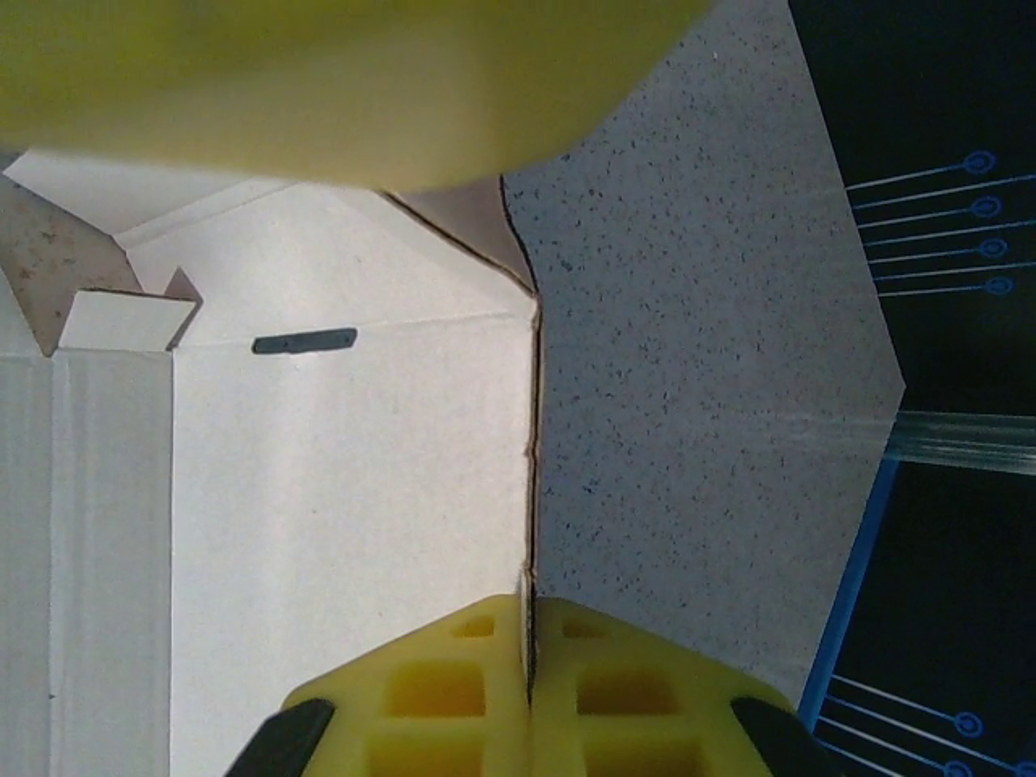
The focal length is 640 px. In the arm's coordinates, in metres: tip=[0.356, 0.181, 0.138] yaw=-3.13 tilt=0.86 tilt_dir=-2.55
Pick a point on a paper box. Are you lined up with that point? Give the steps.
Paper box: at (267, 452)
Spot straight below the gripper: (248, 515)
Gap right in the image ≈ 0.004 m
Gap up in the image ≈ 0.017 m
Image right, in the arm's axes = (cos(yaw), sin(yaw)) = (cos(-3.13), sin(-3.13)) = (-1.000, -0.012)
Image up, in the arm's axes = (-sin(yaw), cos(yaw)) = (0.012, -1.000)
Move = gap right · image right + gap up · image up = 0.004 · (-1.000, -0.012) + 0.017 · (0.012, -1.000) = (-0.004, -0.017) m
Target = tip + move = (0.356, 0.181) + (-0.004, -0.017) = (0.352, 0.164) m
Distance to move = √((-0.004)² + (-0.017)²) = 0.017 m
Lined up (within 0.02 m)? 0.017 < 0.02, so yes
